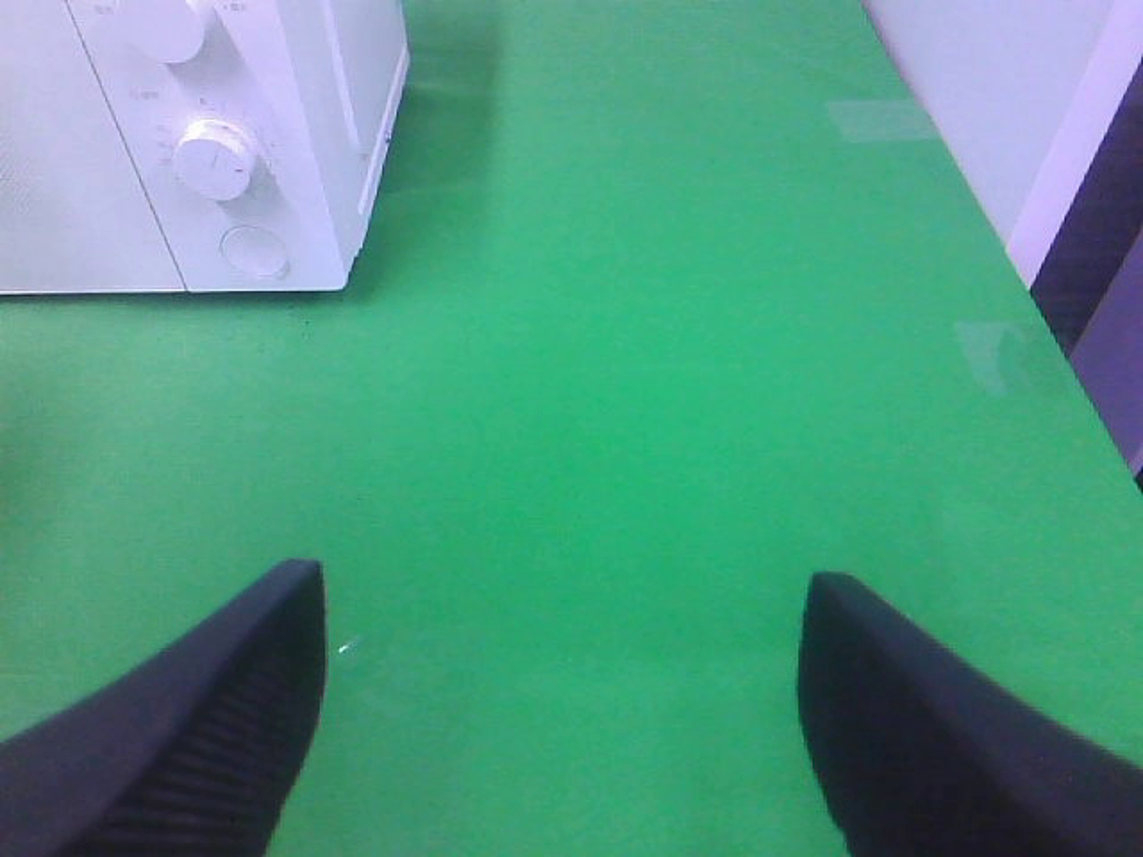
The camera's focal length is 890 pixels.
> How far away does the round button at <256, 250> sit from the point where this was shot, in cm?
49.3
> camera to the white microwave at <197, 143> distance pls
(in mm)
431
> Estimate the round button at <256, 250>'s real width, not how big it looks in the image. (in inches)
1.4
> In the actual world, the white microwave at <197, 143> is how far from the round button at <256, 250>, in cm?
7.5
